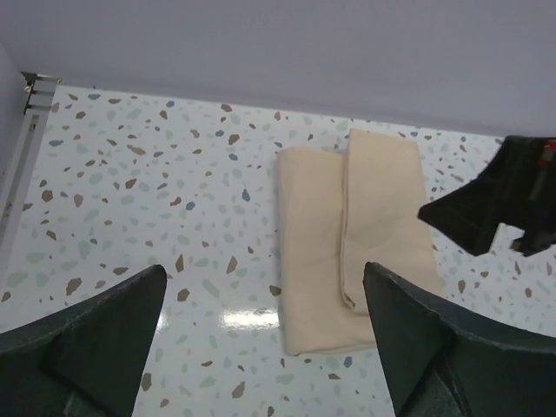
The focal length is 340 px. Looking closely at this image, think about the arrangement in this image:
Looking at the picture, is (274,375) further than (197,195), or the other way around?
(197,195)

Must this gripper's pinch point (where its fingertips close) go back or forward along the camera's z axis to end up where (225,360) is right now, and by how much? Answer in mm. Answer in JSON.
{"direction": "forward", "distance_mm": 299}

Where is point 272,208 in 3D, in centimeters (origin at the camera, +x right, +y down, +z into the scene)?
(-1.8, -0.5, 55.2)

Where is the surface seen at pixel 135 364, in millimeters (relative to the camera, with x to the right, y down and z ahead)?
(-51, 52, 115)

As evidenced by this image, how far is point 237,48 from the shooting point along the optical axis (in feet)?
1.675

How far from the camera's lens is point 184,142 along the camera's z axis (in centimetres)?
55.9

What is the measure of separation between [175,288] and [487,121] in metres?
0.704

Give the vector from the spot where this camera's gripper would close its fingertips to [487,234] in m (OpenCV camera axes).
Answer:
(0.179, -0.005, 0.133)

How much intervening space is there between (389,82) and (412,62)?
5.1cm

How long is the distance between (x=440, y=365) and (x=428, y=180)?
633mm

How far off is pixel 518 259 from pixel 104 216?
0.719 meters

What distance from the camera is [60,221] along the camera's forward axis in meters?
0.465

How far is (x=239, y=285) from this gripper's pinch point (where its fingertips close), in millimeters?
356

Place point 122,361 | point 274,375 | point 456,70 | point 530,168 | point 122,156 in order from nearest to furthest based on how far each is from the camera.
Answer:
point 122,361 < point 530,168 < point 274,375 < point 122,156 < point 456,70

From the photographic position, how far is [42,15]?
0.447 metres

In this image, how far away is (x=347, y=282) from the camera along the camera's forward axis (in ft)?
1.622

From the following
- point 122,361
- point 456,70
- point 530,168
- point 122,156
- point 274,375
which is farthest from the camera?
point 456,70

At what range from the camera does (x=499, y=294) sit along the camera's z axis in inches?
23.27

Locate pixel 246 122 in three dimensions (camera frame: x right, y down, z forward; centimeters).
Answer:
(-6.7, -15.8, 60.5)

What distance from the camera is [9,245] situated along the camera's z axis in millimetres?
441

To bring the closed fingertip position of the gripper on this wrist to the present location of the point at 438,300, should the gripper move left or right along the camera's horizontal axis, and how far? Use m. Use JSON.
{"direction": "right", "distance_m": 0.054}

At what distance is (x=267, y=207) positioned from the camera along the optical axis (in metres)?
0.550

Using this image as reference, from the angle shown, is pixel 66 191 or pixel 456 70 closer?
pixel 66 191

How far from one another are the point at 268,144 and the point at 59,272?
36.9 cm

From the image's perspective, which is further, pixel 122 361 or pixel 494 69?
pixel 494 69

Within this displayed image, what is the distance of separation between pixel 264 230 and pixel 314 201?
9.1cm

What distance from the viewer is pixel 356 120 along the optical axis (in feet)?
2.203
